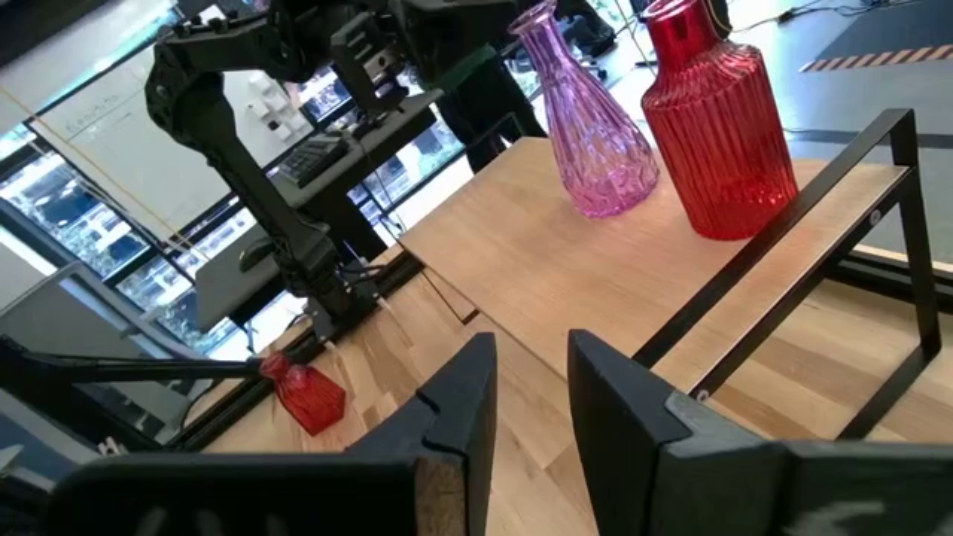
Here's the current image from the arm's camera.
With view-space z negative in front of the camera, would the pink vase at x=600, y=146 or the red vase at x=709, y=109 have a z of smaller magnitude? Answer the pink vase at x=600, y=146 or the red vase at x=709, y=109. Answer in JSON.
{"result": "the red vase"}
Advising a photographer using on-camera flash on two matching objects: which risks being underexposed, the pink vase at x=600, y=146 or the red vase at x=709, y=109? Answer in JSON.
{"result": "the pink vase"}
